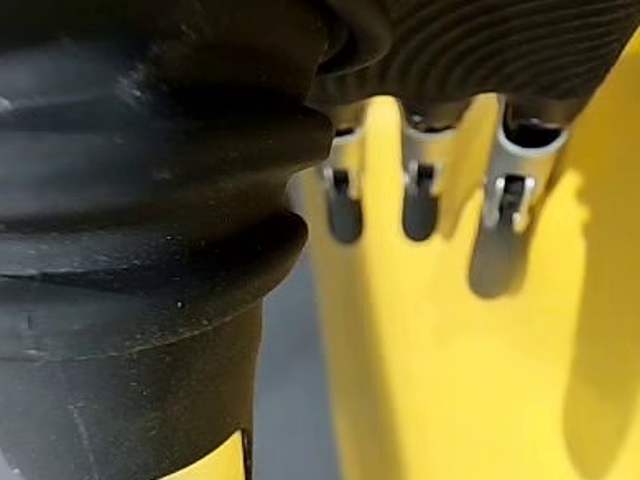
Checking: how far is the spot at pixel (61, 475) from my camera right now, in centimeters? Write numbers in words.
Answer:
Seven centimetres
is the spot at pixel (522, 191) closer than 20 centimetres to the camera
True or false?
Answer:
True
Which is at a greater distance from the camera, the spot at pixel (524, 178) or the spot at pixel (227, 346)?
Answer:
The spot at pixel (524, 178)
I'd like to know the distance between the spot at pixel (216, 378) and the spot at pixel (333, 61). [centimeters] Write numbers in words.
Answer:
Five centimetres
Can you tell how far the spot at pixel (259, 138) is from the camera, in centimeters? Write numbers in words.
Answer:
Six centimetres
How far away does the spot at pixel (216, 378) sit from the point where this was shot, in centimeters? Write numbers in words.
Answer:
Seven centimetres
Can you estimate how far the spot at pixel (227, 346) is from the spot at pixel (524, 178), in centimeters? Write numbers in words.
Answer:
Ten centimetres
